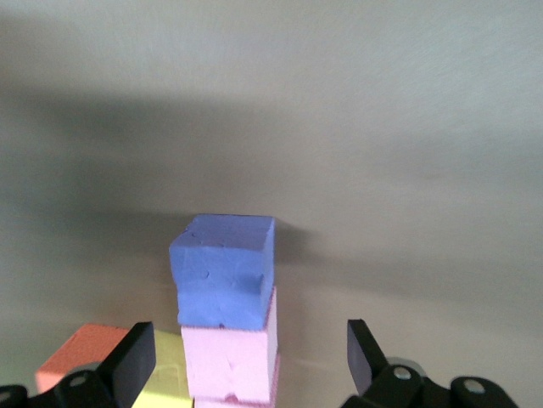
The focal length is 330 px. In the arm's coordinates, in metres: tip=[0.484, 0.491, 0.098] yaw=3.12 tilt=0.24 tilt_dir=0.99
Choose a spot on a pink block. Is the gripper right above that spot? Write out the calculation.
Pink block: at (230, 352)
Going straight down, the gripper lands at: (265, 275)
Gap right in the picture ≈ -0.025 m
Gap up in the picture ≈ -0.060 m
Picture right, in the arm's axes = (cos(yaw), sin(yaw)) = (cos(3.12), sin(3.12)) = (-1.000, 0.022)
Picture up, in the arm's axes = (-sin(yaw), cos(yaw)) = (-0.022, -1.000)
Move = gap right × picture right + gap up × picture up = -0.025 × (-1.000, 0.022) + (-0.060) × (-0.022, -1.000) = (0.026, 0.059) m
Goal = tip + move = (0.484, 0.491) + (0.026, 0.059) = (0.510, 0.550) m
Length of the move = √(0.026² + 0.059²) = 0.064 m
Lined up (within 0.02 m)? 0.064 ≥ 0.02, so no
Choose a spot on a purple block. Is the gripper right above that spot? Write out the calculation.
Purple block: at (225, 268)
Going straight down, the gripper lands at: (265, 275)
Gap right in the picture ≈ -0.024 m
Gap up in the picture ≈ 0.006 m
Picture right, in the arm's axes = (cos(yaw), sin(yaw)) = (cos(3.12), sin(3.12)) = (-1.000, 0.022)
Picture up, in the arm's axes = (-sin(yaw), cos(yaw)) = (-0.022, -1.000)
Move = gap right × picture right + gap up × picture up = -0.024 × (-1.000, 0.022) + 0.006 × (-0.022, -1.000) = (0.024, -0.007) m
Goal = tip + move = (0.484, 0.491) + (0.024, -0.007) = (0.508, 0.484) m
Length of the move = √(0.024² + (-0.007)²) = 0.025 m
Lined up (within 0.02 m)? 0.025 ≥ 0.02, so no
